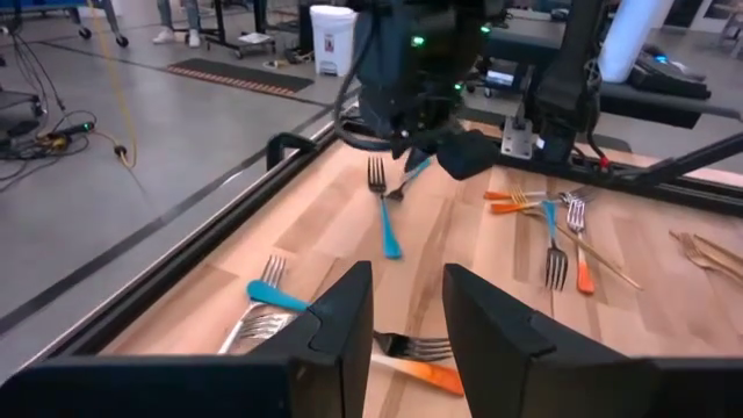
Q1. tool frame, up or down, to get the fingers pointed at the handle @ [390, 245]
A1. down

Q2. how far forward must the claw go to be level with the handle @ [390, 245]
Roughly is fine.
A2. 30 cm

